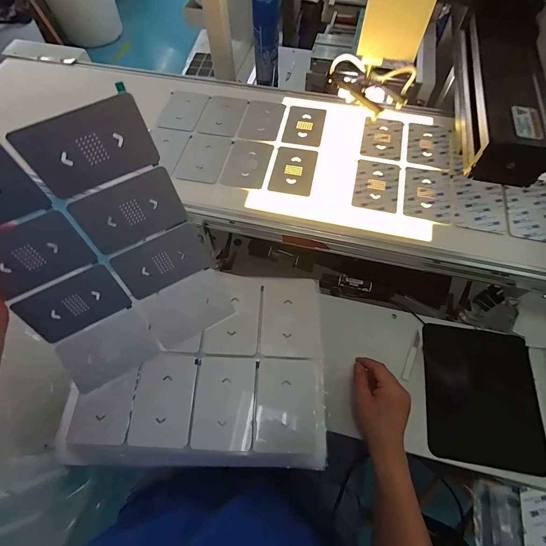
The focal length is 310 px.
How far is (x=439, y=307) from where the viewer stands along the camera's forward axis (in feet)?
1.990

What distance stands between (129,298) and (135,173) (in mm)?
175

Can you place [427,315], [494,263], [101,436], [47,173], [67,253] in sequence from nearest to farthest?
[47,173]
[67,253]
[101,436]
[494,263]
[427,315]

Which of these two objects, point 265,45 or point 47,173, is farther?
point 265,45

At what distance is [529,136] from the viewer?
385 millimetres

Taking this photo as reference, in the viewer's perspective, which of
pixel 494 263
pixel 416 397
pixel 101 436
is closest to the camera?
pixel 101 436

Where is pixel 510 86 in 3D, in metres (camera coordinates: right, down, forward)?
(0.325, -0.255, 0.428)

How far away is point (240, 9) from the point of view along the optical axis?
2.849ft

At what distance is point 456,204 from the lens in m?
0.513

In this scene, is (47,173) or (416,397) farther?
(416,397)

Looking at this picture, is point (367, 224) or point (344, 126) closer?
point (367, 224)

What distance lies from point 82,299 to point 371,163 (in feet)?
1.652

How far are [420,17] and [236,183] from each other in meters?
0.375

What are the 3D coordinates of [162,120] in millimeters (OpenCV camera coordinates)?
(-220, -304, 624)

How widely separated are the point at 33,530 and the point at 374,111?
4.416 feet

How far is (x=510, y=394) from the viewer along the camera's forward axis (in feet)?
1.717

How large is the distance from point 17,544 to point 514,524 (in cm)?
114.2

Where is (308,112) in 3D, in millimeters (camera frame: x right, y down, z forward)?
(71, -320, 625)

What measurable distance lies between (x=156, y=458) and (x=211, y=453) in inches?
2.82

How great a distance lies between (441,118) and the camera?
2.033ft

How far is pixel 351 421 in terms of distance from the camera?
0.511 m

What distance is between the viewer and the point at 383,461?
432 mm

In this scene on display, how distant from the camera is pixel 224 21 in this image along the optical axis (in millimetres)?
670
